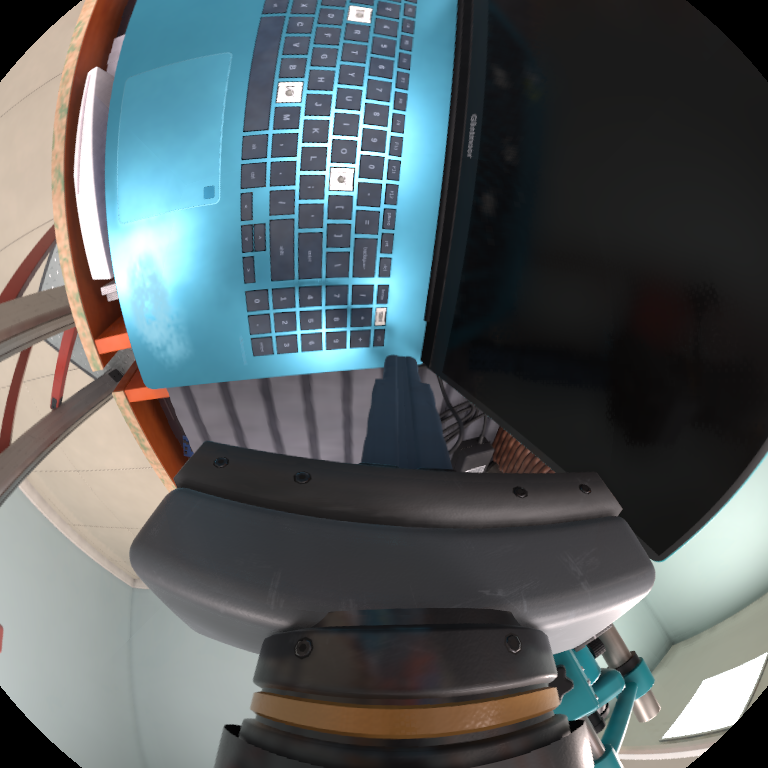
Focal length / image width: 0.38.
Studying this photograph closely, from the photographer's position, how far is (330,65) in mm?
99

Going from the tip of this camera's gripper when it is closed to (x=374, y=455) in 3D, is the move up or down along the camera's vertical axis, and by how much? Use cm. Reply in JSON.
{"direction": "down", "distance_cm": 3.3}

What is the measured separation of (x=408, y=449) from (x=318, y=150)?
0.17m

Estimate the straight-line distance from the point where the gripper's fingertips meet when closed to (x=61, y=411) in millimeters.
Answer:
841

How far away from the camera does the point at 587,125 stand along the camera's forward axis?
75mm

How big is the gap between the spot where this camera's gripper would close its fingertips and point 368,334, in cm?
3.6

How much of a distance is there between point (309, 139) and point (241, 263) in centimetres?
8.8

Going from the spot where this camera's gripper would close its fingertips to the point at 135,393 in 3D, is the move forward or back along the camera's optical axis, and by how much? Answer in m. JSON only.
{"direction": "forward", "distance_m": 0.020}

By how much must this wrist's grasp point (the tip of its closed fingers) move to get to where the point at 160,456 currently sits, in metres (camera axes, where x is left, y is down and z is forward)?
(0.288, 0.099, 0.076)

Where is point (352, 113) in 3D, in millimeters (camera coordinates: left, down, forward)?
(19, -163, 124)

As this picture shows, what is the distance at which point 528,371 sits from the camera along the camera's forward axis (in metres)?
0.15

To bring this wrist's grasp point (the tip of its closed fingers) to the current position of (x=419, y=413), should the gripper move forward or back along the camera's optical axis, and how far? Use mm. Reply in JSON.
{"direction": "back", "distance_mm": 79}

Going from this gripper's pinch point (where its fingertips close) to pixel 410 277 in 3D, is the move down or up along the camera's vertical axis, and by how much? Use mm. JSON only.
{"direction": "up", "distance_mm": 67}

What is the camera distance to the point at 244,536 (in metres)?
0.05

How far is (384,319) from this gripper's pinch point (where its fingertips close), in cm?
4.2

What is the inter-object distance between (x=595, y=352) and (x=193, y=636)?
120.94 inches

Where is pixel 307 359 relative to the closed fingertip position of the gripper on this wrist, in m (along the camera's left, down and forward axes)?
(0.068, -0.009, 0.005)

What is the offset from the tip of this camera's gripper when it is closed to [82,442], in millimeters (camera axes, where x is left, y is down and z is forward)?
(1512, 300, 684)

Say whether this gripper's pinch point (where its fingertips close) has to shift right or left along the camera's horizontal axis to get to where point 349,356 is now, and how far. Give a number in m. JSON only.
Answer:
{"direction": "left", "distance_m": 0.037}

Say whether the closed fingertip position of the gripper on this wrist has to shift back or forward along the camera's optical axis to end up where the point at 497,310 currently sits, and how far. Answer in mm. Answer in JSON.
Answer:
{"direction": "back", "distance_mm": 44}
